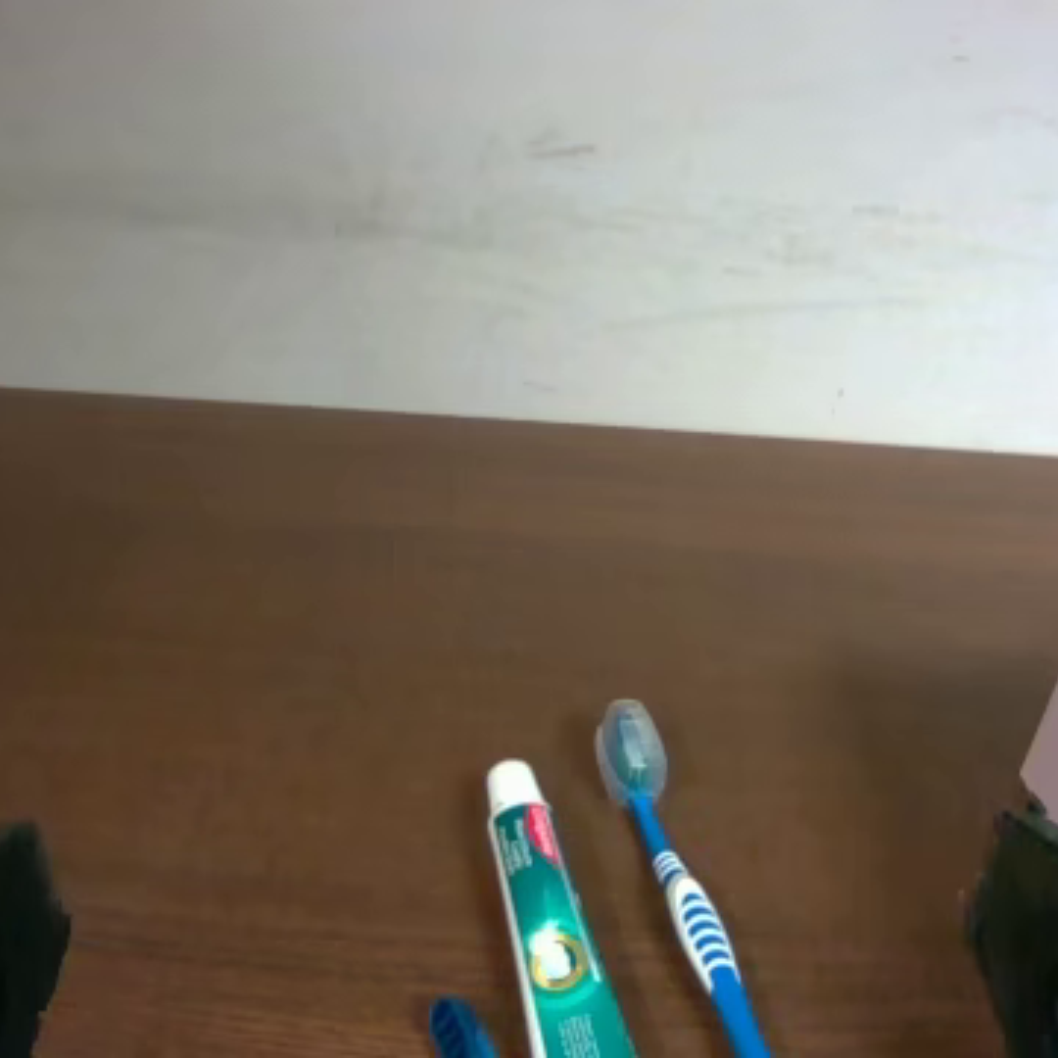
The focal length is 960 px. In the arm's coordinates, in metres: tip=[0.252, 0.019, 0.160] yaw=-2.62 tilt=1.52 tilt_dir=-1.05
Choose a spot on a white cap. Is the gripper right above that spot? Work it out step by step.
White cap: at (512, 792)
Where the gripper would land: below the image
Offset right in the image: about 0.002 m
Offset up in the image: about 0.162 m
Image right, in the arm's axes = (cos(yaw), sin(yaw)) = (cos(-2.62), sin(-2.62)) = (-0.867, -0.498)
Image up, in the arm's axes = (-sin(yaw), cos(yaw)) = (0.498, -0.867)
Move = offset right * image right + offset up * image up = 0.002 * (-0.867, -0.498) + 0.162 * (0.498, -0.867) = (0.079, -0.141) m
New position = tip + move = (0.252, 0.019) + (0.079, -0.141) = (0.331, -0.122) m
Distance to move = sqrt(0.079^2 + (-0.141)^2) = 0.162 m
Lined up (within 0.02 m)? 0.162 >= 0.02, so no
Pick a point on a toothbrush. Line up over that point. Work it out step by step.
Toothbrush: at (630, 753)
Where the gripper would land: below the image
Offset right in the image: about 0.042 m
Offset up in the image: about 0.183 m
Image right, in the arm's axes = (cos(yaw), sin(yaw)) = (cos(-2.62), sin(-2.62)) = (-0.867, -0.498)
Image up, in the arm's axes = (-sin(yaw), cos(yaw)) = (0.498, -0.867)
Move = offset right * image right + offset up * image up = 0.042 * (-0.867, -0.498) + 0.183 * (0.498, -0.867) = (0.055, -0.180) m
New position = tip + move = (0.252, 0.019) + (0.055, -0.180) = (0.307, -0.161) m
Distance to move = sqrt(0.055^2 + (-0.180)^2) = 0.188 m
Lined up to begin with (within 0.02 m)? 0.188 >= 0.02, so no
